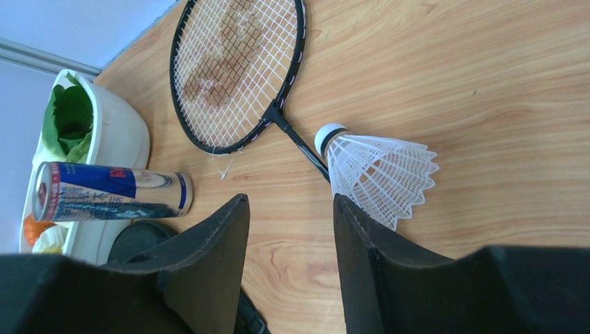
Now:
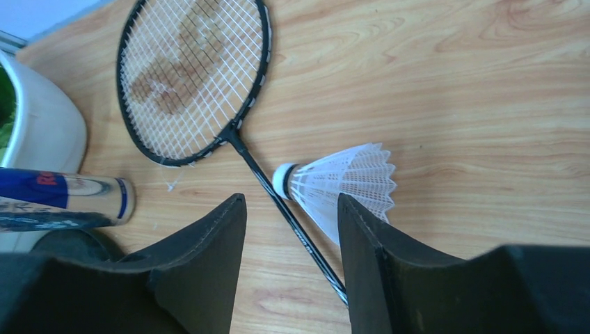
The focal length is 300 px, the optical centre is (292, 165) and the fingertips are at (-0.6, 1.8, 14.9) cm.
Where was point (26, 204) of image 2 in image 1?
[103, 193]
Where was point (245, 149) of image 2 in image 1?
[289, 126]
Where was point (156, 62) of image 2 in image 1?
[203, 62]
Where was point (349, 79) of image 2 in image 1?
[388, 38]
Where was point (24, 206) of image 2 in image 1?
[101, 195]
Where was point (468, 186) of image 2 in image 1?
[537, 126]
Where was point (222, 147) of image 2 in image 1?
[267, 129]
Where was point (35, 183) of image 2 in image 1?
[109, 176]
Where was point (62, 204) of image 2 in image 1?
[132, 194]
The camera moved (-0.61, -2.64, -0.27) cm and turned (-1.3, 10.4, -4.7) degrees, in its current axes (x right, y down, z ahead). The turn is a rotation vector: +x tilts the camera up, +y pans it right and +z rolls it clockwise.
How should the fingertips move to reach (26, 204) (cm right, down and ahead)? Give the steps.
In image 1: (103, 193)
Lens distortion: small
With the camera's turn undone = (103, 193) rotated by (1.3, -10.4, 4.7) degrees = (15, 169)
Disparity in y = 169 - 204 = -35 px
Pixels from centre = 169 - 165 = 4 px
Depth = (focal length * move down - pixels from centre * move ahead) / disparity = (300 * (-2.64) - 4 * (-0.27)) / (-35) = (-792 - (-1.08)) / (-35) = -790.92 / (-35) = 22.6 cm
Right of the camera ~ -20.3 cm
Down from the camera ~ 3.0 cm
From the fingertips = (right, down, depth) - fingertips = (-20.3, 3.0, 22.6) - (-0.6, 1.8, 14.9) = (-19.7, 1.2, 7.7) cm
Would closing now pinch that exact spot? no
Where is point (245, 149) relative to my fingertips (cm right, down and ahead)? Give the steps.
In image 1: (289, 126)
Lens distortion: small
With the camera's turn undone = (289, 126) rotated by (1.3, -10.4, 4.7) degrees = (237, 116)
Disparity in y = 116 - 149 = -33 px
Pixels from centre = 116 - 165 = -49 px
Depth = (focal length * move down - pixels from centre * move ahead) / disparity = (300 * (-2.64) - (-49) * (-0.27)) / (-33) = (-792 - 13.23) / (-33) = -805.23 / (-33) = 24.4 cm
Right of the camera = (x - centre x) * depth / focal length = (245 - 292) * 24.4 / 300 = -3.8 cm
Down from the camera = (y - centre y) * depth / focal length = (149 - 165) * 24.4 / 300 = -1.3 cm
From the fingertips = (right, down, depth) - fingertips = (-3.8, -1.3, 24.4) - (-0.6, 1.8, 14.9) = (-3.2, -3.1, 9.5) cm
Would closing now pinch that exact spot? no
